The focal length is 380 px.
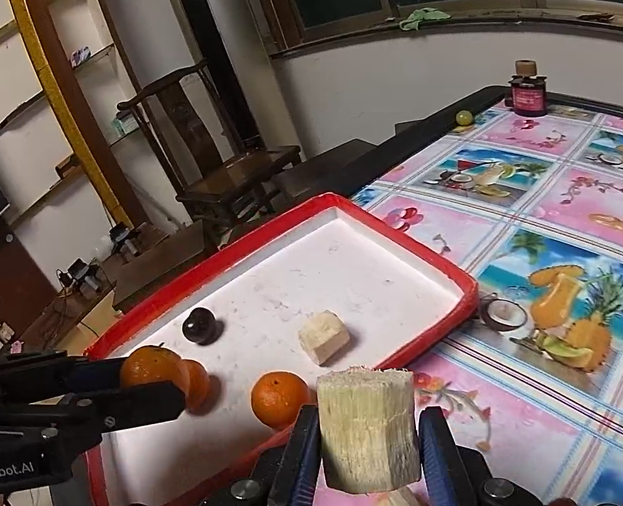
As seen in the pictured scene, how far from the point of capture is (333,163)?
4.247ft

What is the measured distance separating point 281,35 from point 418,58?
0.842 metres

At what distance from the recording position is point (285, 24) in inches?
71.70

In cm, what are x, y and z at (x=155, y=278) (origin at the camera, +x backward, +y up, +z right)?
(-114.0, -6.3, -49.6)

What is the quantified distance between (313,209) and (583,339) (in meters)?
0.276

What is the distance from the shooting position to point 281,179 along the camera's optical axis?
1.355 m

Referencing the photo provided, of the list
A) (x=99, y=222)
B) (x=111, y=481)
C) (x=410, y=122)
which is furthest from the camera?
(x=99, y=222)

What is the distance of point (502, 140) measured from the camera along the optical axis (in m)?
0.455

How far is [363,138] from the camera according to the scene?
188.6cm

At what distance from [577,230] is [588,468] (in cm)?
21.3

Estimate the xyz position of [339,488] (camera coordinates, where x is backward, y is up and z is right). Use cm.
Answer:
(-9.6, -6.8, 0.7)

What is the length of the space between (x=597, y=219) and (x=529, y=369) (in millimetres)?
186

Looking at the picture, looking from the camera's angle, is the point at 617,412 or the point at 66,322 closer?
the point at 617,412

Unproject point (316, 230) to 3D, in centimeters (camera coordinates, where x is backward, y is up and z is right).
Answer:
(-39.5, 2.3, 0.5)

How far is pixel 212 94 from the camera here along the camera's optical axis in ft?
5.665

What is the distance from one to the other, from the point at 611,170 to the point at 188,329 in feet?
1.541

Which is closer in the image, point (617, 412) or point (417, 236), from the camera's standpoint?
point (617, 412)

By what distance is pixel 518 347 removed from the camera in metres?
0.214

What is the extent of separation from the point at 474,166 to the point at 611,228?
0.188 meters

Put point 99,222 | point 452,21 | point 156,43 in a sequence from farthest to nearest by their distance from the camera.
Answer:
1. point 99,222
2. point 156,43
3. point 452,21

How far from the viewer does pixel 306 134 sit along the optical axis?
85.44 inches

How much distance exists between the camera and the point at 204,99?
1.751 meters

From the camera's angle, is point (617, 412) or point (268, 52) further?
point (268, 52)
